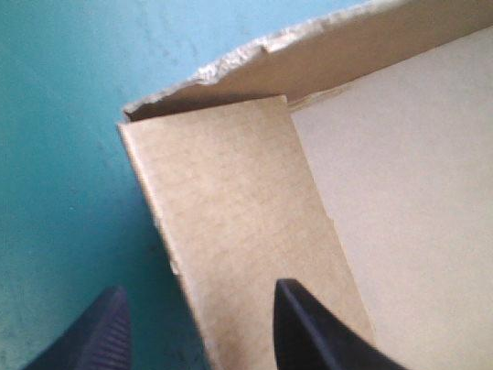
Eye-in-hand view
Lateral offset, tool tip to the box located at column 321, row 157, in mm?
Right by 69 mm.

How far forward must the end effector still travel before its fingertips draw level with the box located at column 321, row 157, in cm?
Roughly 14.2 cm.

